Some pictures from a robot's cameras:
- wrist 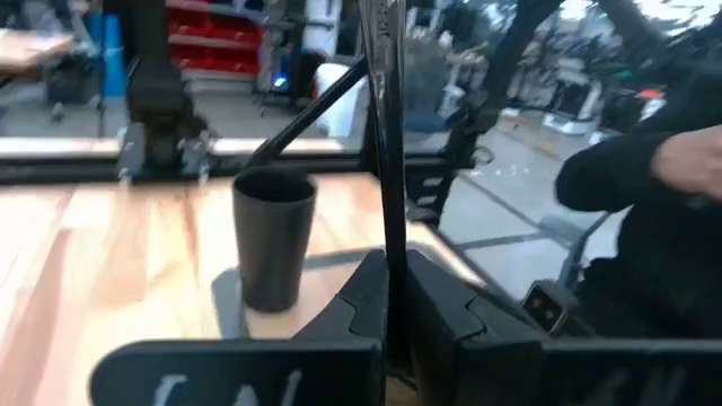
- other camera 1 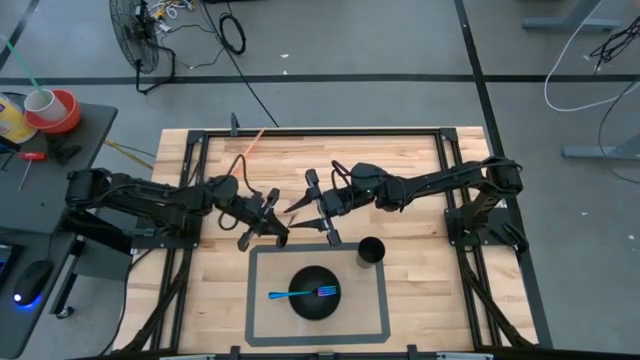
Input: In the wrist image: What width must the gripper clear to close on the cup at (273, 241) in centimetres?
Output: About 6.5 cm
